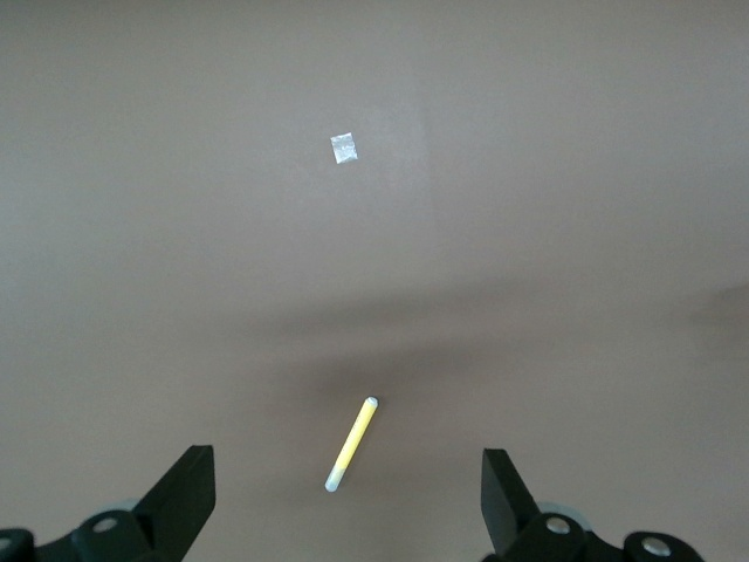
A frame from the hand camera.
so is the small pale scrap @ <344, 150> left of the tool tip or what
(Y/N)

Y

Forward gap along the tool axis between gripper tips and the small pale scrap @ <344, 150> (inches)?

14.2

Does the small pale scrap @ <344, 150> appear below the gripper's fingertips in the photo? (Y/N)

N

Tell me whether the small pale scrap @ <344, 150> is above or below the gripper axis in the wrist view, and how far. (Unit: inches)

up by 7.2

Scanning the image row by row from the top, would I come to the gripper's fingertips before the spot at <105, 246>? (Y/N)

N

